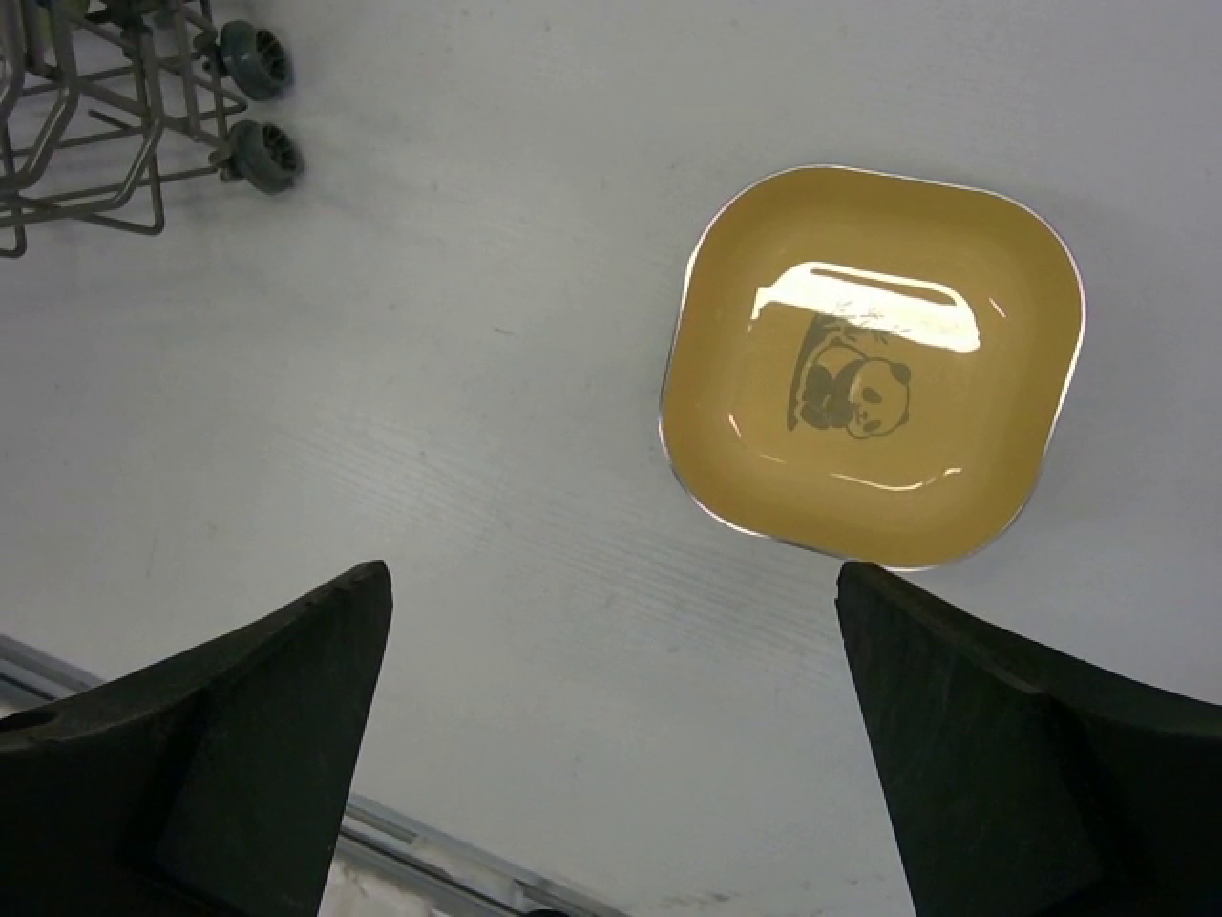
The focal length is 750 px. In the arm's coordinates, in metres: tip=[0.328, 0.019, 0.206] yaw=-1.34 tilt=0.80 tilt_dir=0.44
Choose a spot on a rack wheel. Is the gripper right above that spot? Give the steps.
Rack wheel: pixel (264, 161)
Going straight down, the gripper lands at: (697, 493)
Gap right in the image ≈ -0.215 m
Gap up in the image ≈ 0.157 m
Image right, in the arm's axes = (cos(yaw), sin(yaw)) = (cos(-1.34), sin(-1.34)) = (0.229, -0.973)
Image up, in the arm's axes = (-sin(yaw), cos(yaw)) = (0.973, 0.229)
Move = gap right × image right + gap up × image up = -0.215 × (0.229, -0.973) + 0.157 × (0.973, 0.229) = (0.104, 0.245) m
Goal = tip + move = (0.328, 0.019) + (0.104, 0.245) = (0.432, 0.264) m
Length of the move = √(0.104² + 0.245²) = 0.266 m
Lined up (within 0.02 m)? 0.266 ≥ 0.02, so no
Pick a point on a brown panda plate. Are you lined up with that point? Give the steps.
Brown panda plate: pixel (875, 344)
Going straight down, the gripper lands at: (697, 493)
Gap right in the image ≈ 0.072 m
Gap up in the image ≈ 0.061 m
Image right, in the arm's axes = (cos(yaw), sin(yaw)) = (cos(-1.34), sin(-1.34)) = (0.229, -0.973)
Image up, in the arm's axes = (-sin(yaw), cos(yaw)) = (0.973, 0.229)
Move = gap right × image right + gap up × image up = 0.072 × (0.229, -0.973) + 0.061 × (0.973, 0.229) = (0.076, -0.056) m
Goal = tip + move = (0.328, 0.019) + (0.076, -0.056) = (0.404, -0.037) m
Length of the move = √(0.076² + (-0.056)²) = 0.094 m
Lined up (within 0.02 m)? 0.094 ≥ 0.02, so no
